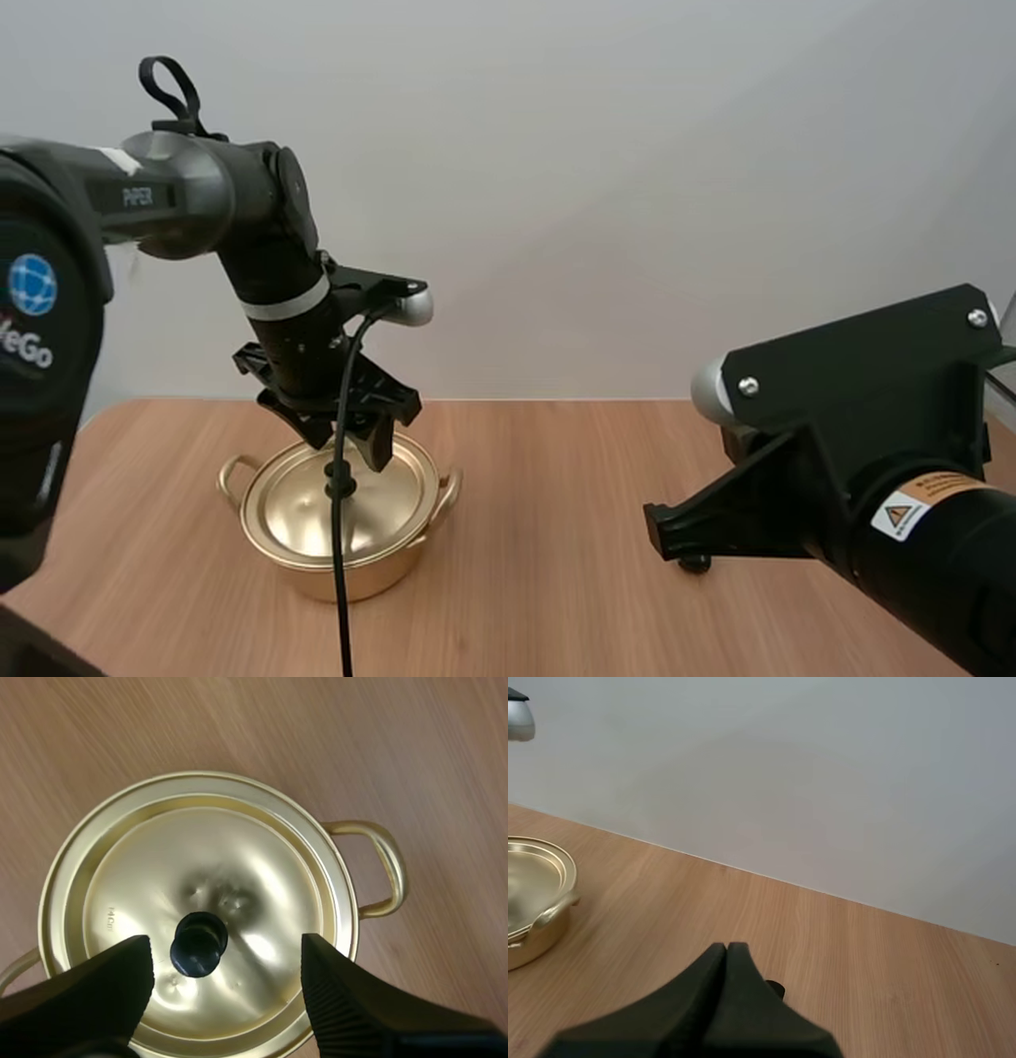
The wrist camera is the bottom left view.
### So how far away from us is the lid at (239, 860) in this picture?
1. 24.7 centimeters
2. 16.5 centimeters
2

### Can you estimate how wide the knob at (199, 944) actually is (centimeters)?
2.4 centimeters

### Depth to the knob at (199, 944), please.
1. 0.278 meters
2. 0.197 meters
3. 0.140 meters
3

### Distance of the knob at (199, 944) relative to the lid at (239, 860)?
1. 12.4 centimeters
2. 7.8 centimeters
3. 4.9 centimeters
3

